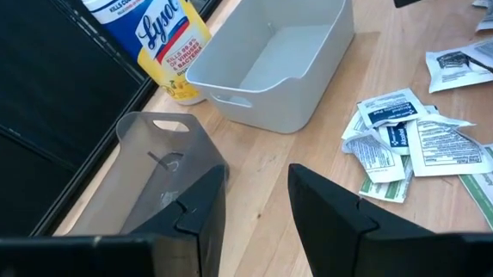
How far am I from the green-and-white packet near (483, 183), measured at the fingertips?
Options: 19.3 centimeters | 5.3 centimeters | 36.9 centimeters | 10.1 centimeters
19.3 centimeters
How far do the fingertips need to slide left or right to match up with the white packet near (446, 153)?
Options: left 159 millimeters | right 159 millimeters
right 159 millimeters
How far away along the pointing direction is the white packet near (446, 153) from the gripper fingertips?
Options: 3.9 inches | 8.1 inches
3.9 inches
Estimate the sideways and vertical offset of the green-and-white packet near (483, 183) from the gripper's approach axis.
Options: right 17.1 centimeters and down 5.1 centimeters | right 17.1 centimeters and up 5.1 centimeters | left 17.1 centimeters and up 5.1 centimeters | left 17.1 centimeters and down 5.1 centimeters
right 17.1 centimeters and down 5.1 centimeters
